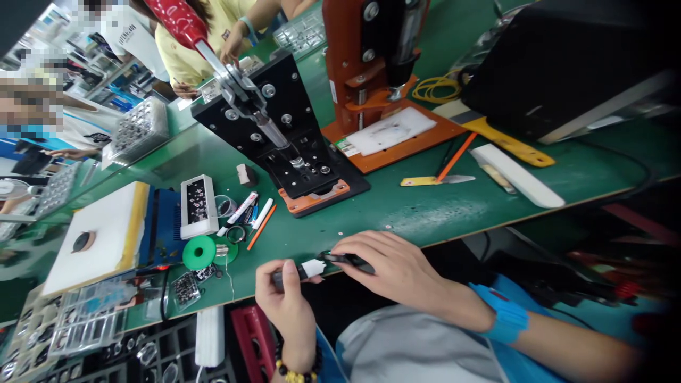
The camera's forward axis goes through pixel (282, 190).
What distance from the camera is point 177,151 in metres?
0.632

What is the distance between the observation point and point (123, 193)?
0.347 m

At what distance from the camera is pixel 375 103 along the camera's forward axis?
0.235m

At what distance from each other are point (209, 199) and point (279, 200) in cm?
18.0

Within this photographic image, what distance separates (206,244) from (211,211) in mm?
110

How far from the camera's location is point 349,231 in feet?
0.898

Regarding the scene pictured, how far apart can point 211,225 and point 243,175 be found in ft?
0.532

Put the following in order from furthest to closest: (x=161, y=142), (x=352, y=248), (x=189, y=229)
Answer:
1. (x=161, y=142)
2. (x=189, y=229)
3. (x=352, y=248)

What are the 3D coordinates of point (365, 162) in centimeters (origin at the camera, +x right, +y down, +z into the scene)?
(14.4, -6.5, 28.9)

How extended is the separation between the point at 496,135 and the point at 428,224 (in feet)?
0.653

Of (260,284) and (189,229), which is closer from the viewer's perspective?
(260,284)

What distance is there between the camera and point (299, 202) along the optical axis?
0.299 meters

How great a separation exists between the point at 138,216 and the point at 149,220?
0.071 feet

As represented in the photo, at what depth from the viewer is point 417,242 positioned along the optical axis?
0.761 ft

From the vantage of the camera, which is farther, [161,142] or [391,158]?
[161,142]

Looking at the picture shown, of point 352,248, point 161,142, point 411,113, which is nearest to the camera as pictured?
point 352,248

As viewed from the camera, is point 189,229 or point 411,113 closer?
point 411,113

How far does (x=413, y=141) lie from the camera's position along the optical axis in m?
0.273

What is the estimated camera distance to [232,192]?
414mm

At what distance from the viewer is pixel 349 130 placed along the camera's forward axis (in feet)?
1.046

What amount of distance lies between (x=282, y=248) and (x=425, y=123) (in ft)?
1.198

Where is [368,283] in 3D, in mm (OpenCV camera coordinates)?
(110, 156, 212)

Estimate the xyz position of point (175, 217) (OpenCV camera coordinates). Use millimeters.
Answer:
(-248, 82, 384)
